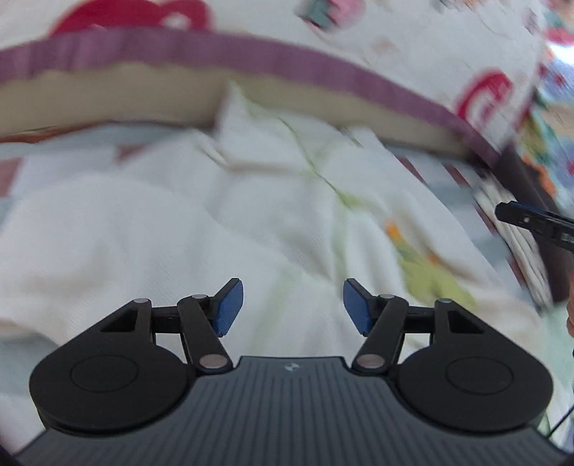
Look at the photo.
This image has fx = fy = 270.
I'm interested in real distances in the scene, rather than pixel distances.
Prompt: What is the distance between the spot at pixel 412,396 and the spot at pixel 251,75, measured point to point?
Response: about 33.4 centimeters

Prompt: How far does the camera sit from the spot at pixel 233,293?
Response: about 11.6 centimeters

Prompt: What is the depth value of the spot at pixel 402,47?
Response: about 30.6 centimeters

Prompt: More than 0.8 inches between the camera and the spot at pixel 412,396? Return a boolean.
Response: true

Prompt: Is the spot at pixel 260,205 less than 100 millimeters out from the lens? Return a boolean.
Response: false

